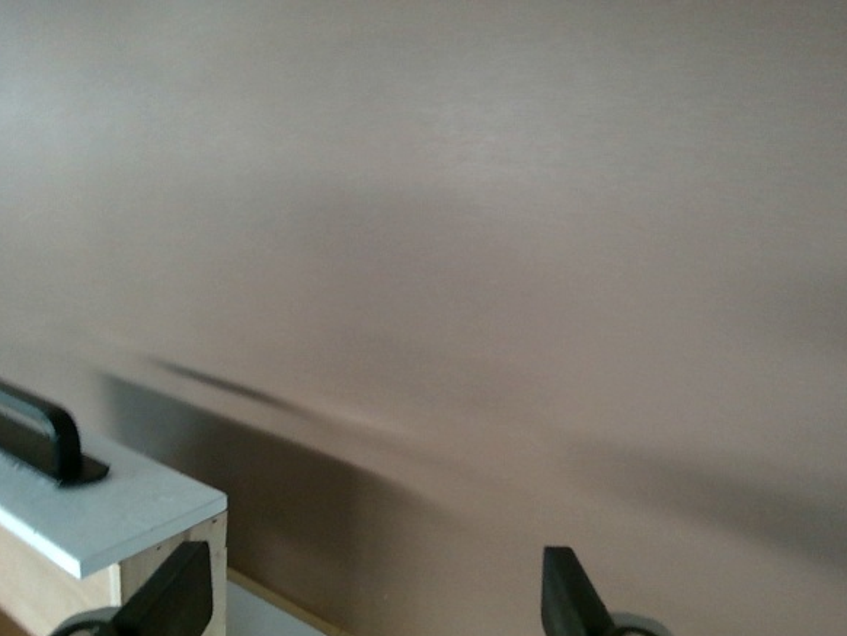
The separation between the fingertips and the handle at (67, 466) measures 0.219 meters.
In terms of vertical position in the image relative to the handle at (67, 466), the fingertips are further down.
